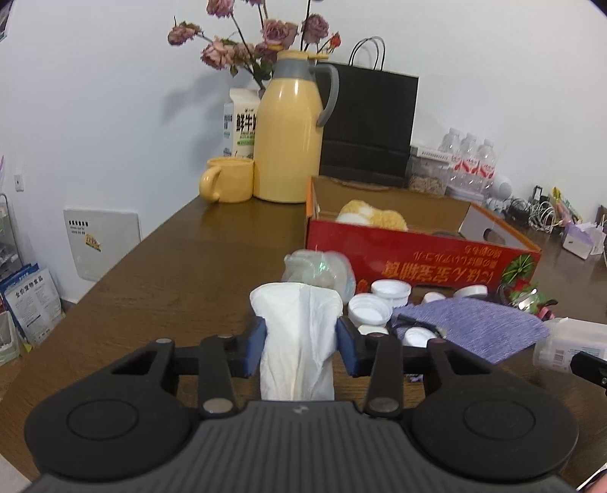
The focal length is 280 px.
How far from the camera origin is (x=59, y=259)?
972 mm

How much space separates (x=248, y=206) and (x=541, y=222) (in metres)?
0.907

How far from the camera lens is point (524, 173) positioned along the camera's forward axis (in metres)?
0.716

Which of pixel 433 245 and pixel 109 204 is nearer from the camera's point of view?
pixel 433 245

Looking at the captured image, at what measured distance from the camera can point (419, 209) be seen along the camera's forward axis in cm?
49.7

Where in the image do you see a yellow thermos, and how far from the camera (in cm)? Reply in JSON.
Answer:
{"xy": [290, 137], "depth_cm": 50.1}

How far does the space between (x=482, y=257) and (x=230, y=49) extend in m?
0.594

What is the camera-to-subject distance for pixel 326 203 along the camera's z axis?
0.499m

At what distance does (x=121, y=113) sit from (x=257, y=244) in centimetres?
77.0

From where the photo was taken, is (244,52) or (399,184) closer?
(244,52)

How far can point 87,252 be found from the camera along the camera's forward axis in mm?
936

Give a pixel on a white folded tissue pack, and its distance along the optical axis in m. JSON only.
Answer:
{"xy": [298, 341], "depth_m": 0.130}

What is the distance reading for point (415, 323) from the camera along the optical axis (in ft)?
0.768

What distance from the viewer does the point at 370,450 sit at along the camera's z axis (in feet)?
0.146

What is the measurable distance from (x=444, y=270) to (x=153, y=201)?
87.4cm

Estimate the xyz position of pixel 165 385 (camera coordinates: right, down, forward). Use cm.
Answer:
(-4.1, 4.0, 7.1)

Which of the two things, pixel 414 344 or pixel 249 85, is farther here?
pixel 249 85

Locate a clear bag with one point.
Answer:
(323, 269)

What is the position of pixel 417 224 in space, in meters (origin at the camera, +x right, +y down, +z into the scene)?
(0.221, -0.055, 0.510)

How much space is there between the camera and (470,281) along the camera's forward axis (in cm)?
30.5
